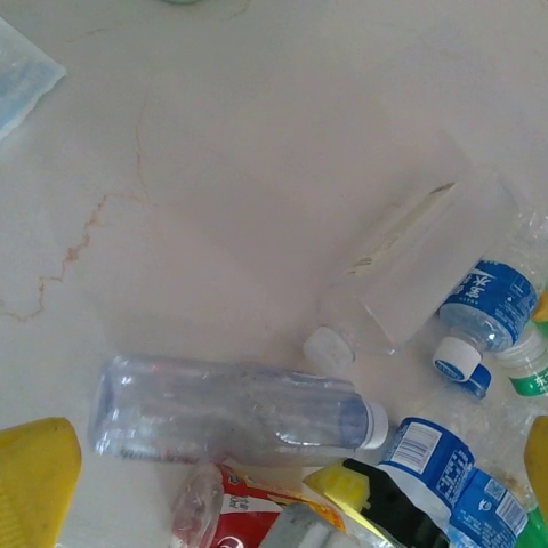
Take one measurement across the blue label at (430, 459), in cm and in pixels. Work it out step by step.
Physical span: about 3.9 cm
Edge pixels: (418, 479), (449, 431)
Apparent span = sqrt((449 - 418)^2 + (479 - 431)^2) = 57 px
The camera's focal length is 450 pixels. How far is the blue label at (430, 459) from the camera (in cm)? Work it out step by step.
Distance = focal length * physical span / apparent span = 450 * 3.9 / 57 = 30.8 cm
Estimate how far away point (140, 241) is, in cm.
27.6
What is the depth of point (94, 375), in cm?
25.9
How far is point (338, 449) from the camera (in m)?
0.28
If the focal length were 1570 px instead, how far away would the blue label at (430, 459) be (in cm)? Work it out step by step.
Distance = focal length * physical span / apparent span = 1570 * 3.9 / 57 = 107.4 cm
